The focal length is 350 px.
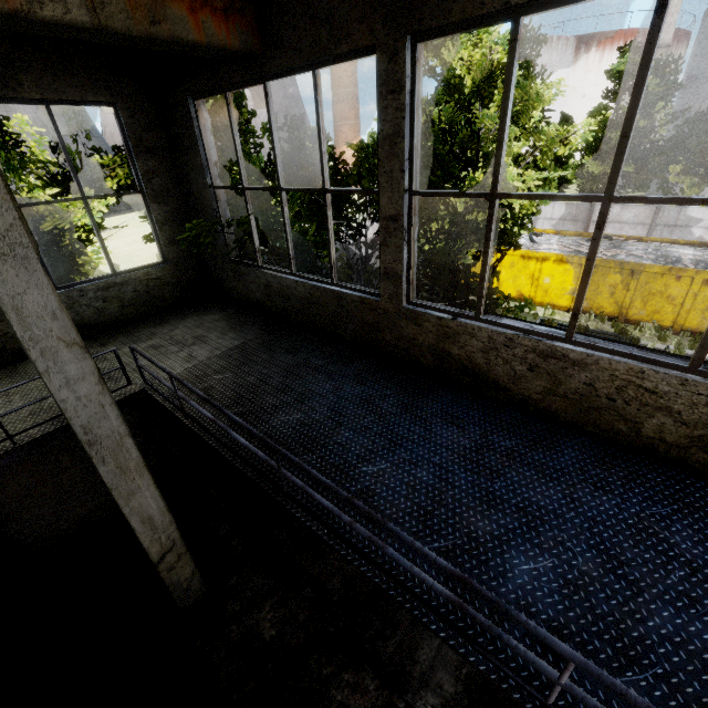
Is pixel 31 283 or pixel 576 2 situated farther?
pixel 31 283

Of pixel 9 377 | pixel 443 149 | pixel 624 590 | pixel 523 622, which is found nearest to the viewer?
pixel 523 622

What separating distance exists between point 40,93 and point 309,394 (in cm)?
578

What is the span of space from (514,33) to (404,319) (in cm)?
282

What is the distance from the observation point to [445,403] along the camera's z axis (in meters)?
4.24

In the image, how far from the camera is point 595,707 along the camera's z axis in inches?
64.3

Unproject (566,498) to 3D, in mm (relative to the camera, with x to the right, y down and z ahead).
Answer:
(1829, 1240, 3041)

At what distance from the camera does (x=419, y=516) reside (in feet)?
9.75

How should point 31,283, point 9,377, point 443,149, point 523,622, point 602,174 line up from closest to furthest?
point 523,622 < point 31,283 < point 9,377 < point 443,149 < point 602,174

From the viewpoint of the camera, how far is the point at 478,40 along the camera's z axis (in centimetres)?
903

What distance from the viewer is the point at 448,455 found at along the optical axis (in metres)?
3.53

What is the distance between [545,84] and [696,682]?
1187 centimetres

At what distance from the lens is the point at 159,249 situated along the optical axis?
6906mm

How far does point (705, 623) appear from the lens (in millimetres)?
2223

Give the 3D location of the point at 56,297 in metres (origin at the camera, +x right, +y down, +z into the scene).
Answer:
(-2.93, -0.56, 3.49)

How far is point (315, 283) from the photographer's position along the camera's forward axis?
216 inches

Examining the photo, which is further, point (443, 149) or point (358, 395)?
point (443, 149)

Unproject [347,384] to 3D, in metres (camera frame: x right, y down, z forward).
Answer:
(-0.08, 0.40, 4.69)

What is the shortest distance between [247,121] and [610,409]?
19.4 metres

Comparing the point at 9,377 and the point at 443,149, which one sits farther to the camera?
the point at 443,149

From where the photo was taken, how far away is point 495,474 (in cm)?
330

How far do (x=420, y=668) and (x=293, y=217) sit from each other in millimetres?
8187

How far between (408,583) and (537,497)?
4.50 feet
